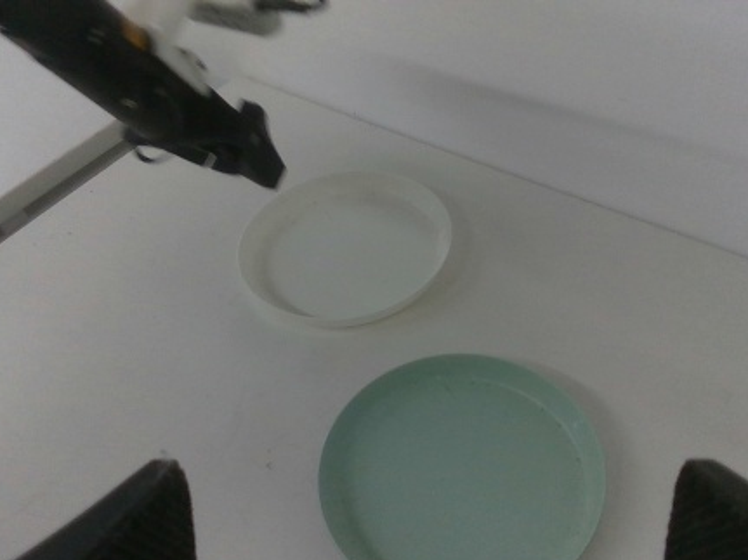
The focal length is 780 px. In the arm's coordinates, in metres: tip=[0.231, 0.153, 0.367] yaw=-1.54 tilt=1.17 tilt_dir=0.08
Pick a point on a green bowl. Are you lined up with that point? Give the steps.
Green bowl: pixel (462, 477)
Going straight down, the gripper lands: below the image
Error right in the image: about 0.008 m
Error up in the image: about 0.245 m
Image right, in the arm's axes = (cos(yaw), sin(yaw)) = (cos(-1.54), sin(-1.54)) = (0.031, -1.000)
Image up, in the arm's axes = (-sin(yaw), cos(yaw)) = (1.000, 0.031)
Move = error right * image right + error up * image up = 0.008 * (0.031, -1.000) + 0.245 * (1.000, 0.031) = (0.245, 0.000) m
Goal = tip + move = (0.231, 0.153) + (0.245, 0.000) = (0.476, 0.153) m
Distance to move = sqrt(0.245^2 + 0.000^2) = 0.245 m
Lined up (within 0.02 m)? 0.245 >= 0.02, so no
